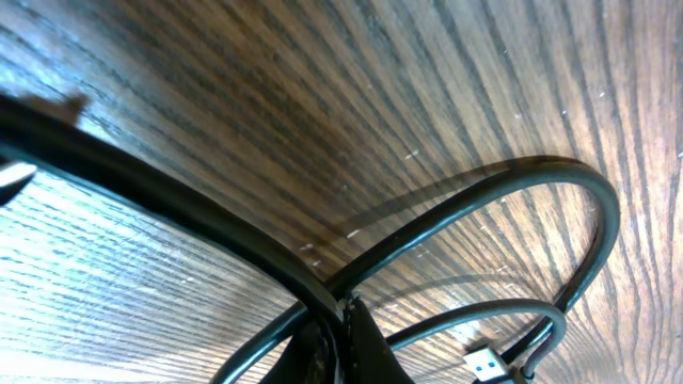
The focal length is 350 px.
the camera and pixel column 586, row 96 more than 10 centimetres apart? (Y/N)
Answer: N
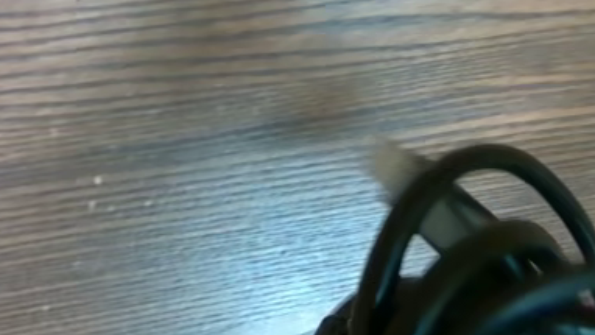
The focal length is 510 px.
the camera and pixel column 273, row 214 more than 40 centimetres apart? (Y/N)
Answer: N
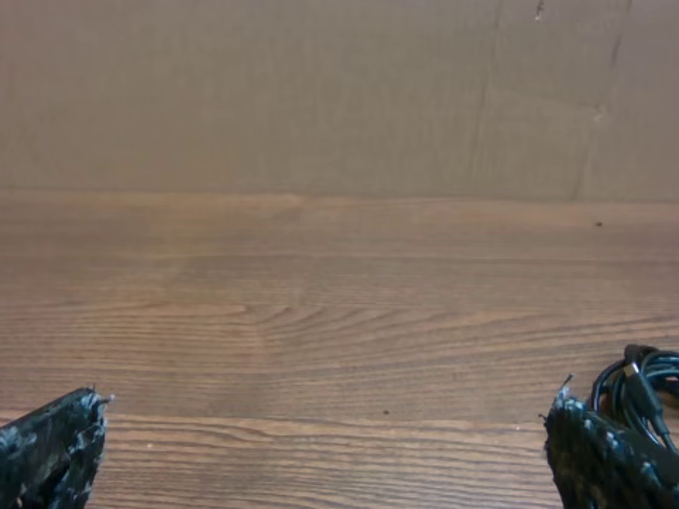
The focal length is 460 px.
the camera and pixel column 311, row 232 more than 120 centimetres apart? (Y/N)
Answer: N
